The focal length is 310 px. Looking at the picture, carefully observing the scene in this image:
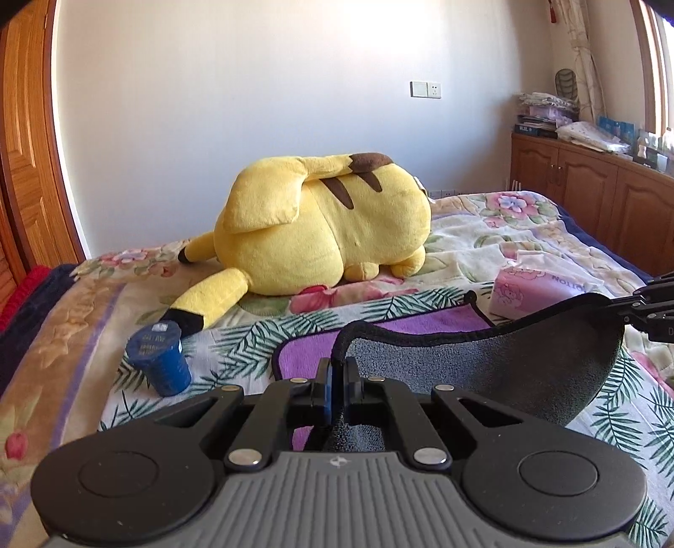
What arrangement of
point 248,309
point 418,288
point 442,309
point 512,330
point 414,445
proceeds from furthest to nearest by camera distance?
point 418,288 → point 248,309 → point 442,309 → point 512,330 → point 414,445

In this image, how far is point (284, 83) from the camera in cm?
116.5

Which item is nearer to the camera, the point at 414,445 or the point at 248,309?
the point at 414,445

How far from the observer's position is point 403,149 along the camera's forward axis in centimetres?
142.9

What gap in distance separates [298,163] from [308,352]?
0.298m

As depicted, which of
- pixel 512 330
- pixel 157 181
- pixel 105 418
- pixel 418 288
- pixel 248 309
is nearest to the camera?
pixel 512 330

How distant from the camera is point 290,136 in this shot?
130.1 cm

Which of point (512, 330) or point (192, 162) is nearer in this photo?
point (512, 330)

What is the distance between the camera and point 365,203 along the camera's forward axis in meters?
0.496

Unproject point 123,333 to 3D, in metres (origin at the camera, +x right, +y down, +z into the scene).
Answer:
(-0.345, 0.066, 0.411)

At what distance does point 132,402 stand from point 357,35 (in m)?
1.582

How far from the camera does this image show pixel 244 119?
1.212m

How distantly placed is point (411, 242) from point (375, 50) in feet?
4.009

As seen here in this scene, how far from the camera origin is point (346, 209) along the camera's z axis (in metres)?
0.496

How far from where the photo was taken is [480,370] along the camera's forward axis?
0.190m

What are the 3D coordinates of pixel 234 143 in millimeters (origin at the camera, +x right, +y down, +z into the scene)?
(-479, -673, 1255)

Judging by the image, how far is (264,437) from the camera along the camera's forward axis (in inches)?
2.61

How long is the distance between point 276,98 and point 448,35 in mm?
957

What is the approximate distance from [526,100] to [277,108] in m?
1.332

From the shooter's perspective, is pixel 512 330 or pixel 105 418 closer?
pixel 512 330

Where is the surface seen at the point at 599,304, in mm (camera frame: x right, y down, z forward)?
(211, 10, 191)

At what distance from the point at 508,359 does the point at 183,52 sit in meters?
1.587

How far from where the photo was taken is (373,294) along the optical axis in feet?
1.611
